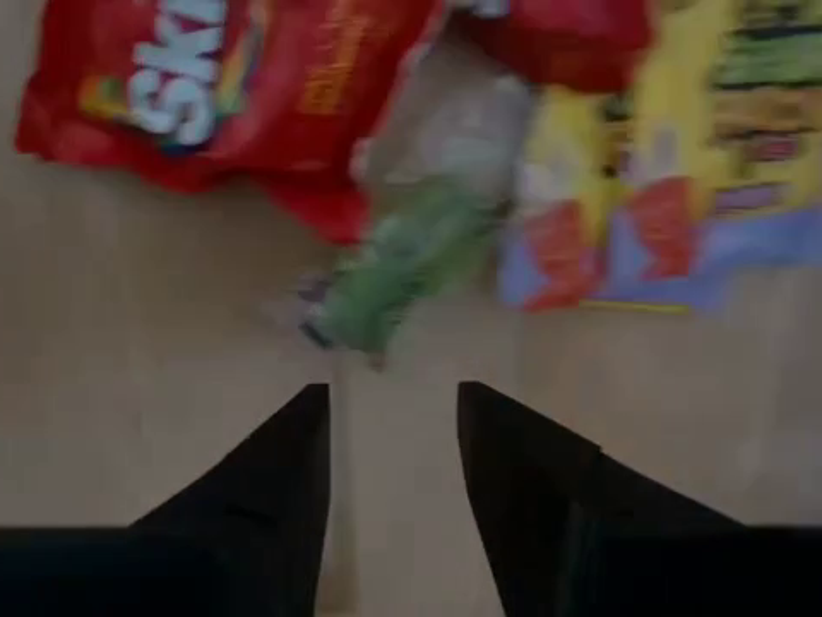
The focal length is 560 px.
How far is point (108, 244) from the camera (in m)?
0.115
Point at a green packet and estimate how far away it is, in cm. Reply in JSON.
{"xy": [425, 249], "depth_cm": 12.0}
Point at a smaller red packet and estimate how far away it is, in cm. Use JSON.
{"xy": [574, 43], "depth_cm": 11.2}
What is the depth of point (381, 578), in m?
0.160
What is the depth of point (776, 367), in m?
0.173
